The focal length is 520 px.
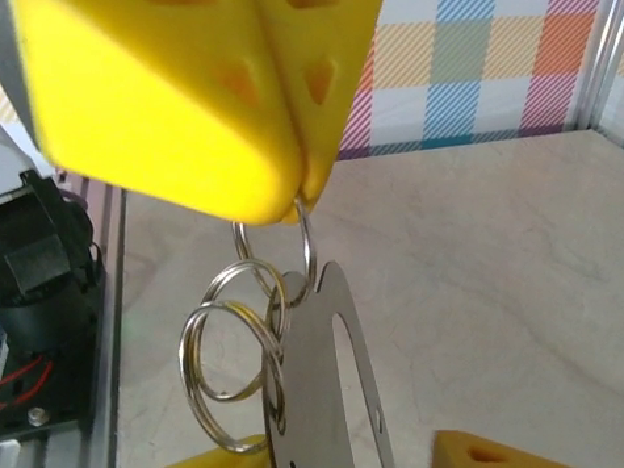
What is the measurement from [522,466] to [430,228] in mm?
527

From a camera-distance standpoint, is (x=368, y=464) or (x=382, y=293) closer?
(x=368, y=464)

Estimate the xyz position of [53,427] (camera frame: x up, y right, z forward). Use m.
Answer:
(-0.140, -0.186, 0.374)

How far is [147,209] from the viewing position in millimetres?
630

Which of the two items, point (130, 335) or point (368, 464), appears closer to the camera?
point (368, 464)

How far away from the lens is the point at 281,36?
0.07 metres

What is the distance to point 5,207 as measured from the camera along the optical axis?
363 mm

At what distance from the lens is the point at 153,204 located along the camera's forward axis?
64.1 cm

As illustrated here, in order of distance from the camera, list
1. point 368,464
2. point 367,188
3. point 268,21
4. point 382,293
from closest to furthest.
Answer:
point 268,21 → point 368,464 → point 382,293 → point 367,188

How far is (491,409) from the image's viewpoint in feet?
1.26

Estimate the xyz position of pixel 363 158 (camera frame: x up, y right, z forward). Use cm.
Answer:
(10.5, 7.3, 73.2)

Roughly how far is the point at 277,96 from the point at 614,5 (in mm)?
875

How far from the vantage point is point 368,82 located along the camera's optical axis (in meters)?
0.73

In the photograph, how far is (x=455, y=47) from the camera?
73.7cm

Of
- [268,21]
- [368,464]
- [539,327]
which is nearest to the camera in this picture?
[268,21]

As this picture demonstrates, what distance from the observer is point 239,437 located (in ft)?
1.22

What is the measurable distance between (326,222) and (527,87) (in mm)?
439

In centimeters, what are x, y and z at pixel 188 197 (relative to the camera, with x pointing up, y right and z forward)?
(0.5, -1.7, 7.4)

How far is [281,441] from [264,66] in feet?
0.19

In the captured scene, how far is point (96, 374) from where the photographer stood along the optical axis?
0.42 meters

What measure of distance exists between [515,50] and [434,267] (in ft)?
1.40

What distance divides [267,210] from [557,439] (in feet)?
1.24

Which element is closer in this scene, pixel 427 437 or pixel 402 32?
pixel 427 437
